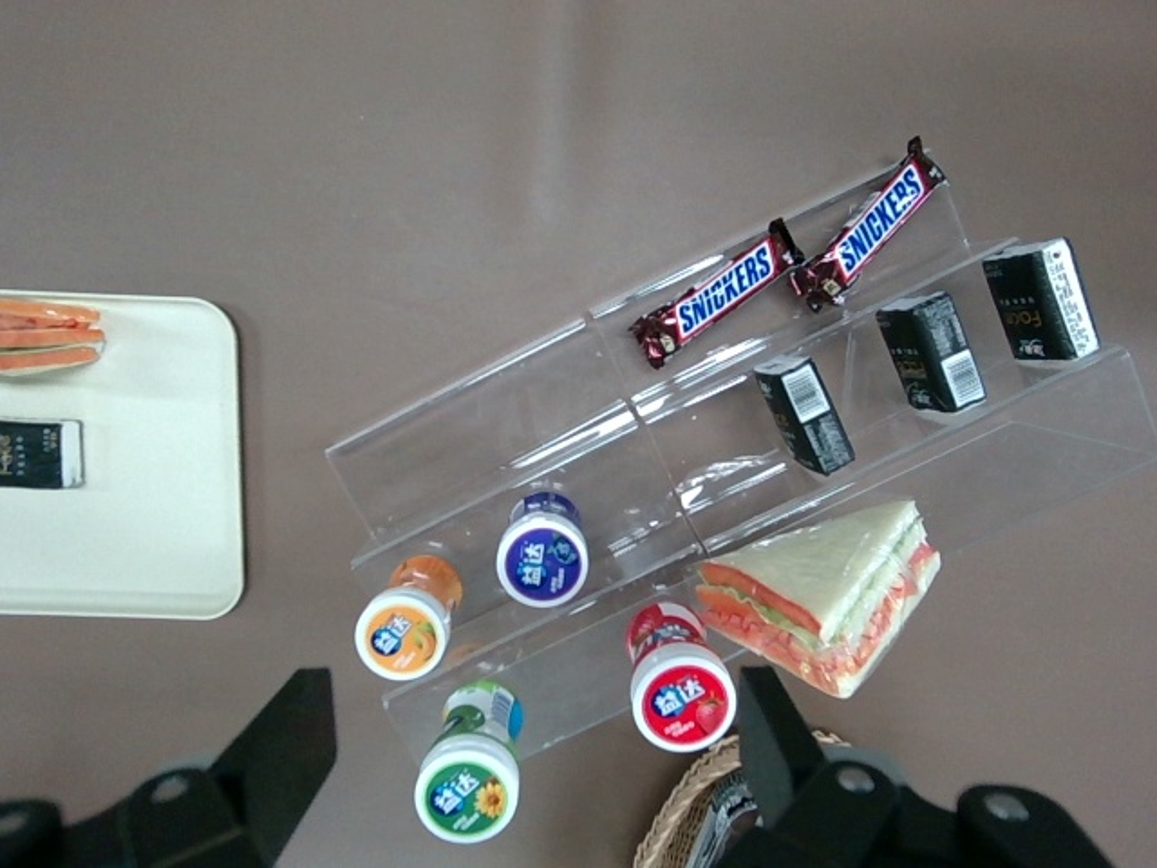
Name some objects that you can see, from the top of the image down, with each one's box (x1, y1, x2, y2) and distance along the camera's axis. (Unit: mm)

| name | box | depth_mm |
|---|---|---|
| chocolate bar | [788, 137, 945, 313] | 526 |
| clear plastic tray | [327, 184, 1157, 758] | 582 |
| chocolate bar | [629, 219, 804, 369] | 526 |
| small black box | [983, 239, 1099, 360] | 445 |
| white tray | [0, 289, 244, 620] | 579 |
| small black box | [875, 291, 985, 412] | 436 |
| small black box | [754, 356, 855, 476] | 439 |
| small black box | [0, 420, 83, 488] | 540 |
| wrapped sandwich | [696, 501, 940, 698] | 349 |
| wicker basket | [633, 731, 848, 868] | 586 |

